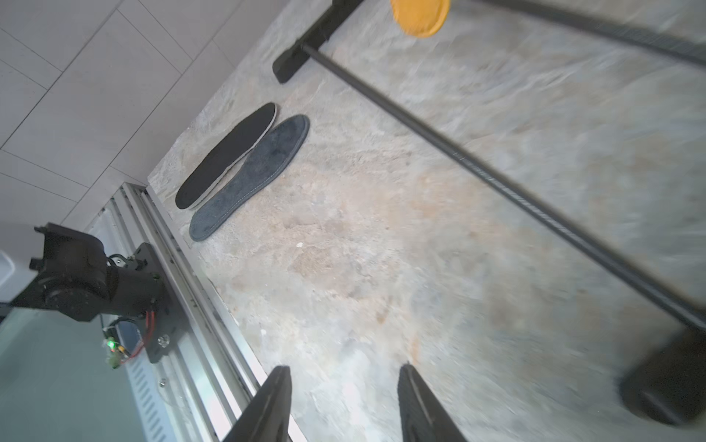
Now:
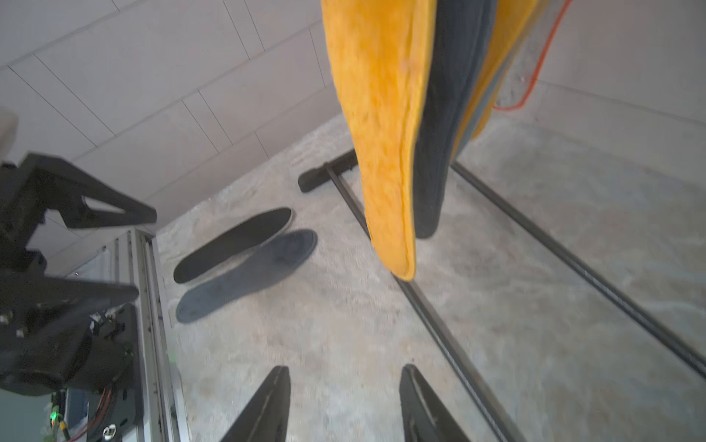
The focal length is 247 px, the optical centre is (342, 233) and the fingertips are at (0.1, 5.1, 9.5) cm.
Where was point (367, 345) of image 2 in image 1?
[384, 193]
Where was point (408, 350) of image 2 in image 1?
[427, 183]
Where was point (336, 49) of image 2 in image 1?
out of view
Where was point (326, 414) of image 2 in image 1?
[357, 263]
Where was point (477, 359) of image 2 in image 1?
[502, 163]
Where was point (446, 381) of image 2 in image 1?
[472, 195]
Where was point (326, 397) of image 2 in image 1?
[354, 249]
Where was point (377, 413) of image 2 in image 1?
[407, 245]
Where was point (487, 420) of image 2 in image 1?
[524, 208]
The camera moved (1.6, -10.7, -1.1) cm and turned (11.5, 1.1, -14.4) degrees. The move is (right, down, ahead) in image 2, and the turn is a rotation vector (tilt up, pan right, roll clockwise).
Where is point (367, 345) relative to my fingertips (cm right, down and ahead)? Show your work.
Match in image 1: (384, 193)
Lens distortion: small, but non-square pixels can throw off triangulation
Estimated depth: about 32.2 cm
Right of the camera: about 3.3 cm
Down from the camera: about 13.5 cm
From the fingertips = (right, down, depth) - fingertips = (3.3, 13.5, 32.2) - (0.1, 5.1, 9.5) = (3.2, 8.4, 22.7) cm
Between the fingers? no
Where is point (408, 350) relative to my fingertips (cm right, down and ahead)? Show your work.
Match in image 1: (427, 183)
Lens distortion: small, but non-square pixels can throw off triangulation
Estimated depth: about 30.7 cm
Right of the camera: about 8.2 cm
Down from the camera: about 13.5 cm
From the fingertips = (right, down, depth) - fingertips = (8.2, 13.5, 30.7) - (0.1, 5.1, 9.5) = (8.1, 8.4, 21.2) cm
Between the fingers? no
